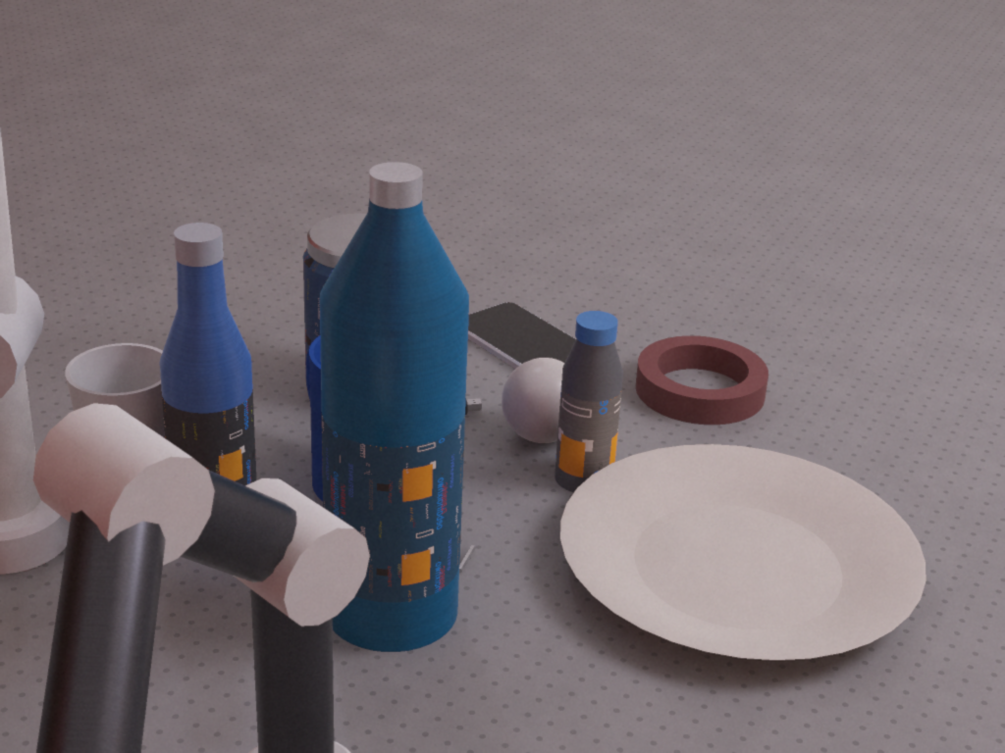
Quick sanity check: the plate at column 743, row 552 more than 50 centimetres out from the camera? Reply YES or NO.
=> YES
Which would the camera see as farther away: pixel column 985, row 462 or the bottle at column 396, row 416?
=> Pixel column 985, row 462
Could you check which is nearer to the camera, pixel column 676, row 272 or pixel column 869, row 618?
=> Pixel column 869, row 618
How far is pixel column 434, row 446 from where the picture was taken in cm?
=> 91.3 centimetres
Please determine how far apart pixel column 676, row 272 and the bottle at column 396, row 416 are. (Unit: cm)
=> 65.2 centimetres
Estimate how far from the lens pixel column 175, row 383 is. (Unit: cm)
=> 99.8 centimetres
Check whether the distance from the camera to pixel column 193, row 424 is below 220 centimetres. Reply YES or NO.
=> YES
